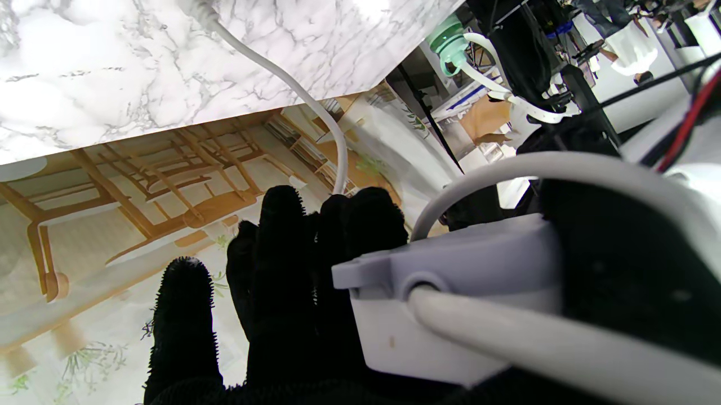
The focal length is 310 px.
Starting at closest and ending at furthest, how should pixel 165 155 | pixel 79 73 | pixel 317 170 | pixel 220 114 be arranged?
pixel 79 73, pixel 220 114, pixel 165 155, pixel 317 170

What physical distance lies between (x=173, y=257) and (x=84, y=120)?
323 millimetres

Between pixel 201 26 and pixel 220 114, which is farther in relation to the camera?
pixel 220 114

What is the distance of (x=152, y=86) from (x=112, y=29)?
10.1 cm

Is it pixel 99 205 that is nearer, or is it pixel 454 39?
pixel 99 205

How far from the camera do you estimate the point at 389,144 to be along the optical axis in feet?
4.177

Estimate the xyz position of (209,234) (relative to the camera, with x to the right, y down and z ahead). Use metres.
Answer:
(-0.310, 0.063, 0.665)

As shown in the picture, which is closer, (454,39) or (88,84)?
(88,84)

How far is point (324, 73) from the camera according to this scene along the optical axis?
0.610m

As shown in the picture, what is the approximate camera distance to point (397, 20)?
1.883 feet

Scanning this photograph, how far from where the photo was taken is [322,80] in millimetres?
626

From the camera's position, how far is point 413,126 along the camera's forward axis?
51.06 inches

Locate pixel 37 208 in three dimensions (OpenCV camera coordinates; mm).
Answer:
(-571, 6, 548)

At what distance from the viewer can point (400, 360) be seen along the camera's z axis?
0.075 metres

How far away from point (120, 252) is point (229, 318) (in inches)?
9.17

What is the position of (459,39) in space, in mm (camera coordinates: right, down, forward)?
(254, -398, 731)

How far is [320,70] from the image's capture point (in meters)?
0.585

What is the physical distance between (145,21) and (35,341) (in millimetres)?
492

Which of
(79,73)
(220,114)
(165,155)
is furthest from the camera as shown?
(165,155)

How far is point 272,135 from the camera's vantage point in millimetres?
997

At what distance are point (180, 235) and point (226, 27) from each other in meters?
0.444

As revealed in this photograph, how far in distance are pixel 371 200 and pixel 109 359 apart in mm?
590

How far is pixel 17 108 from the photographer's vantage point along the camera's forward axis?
0.287m
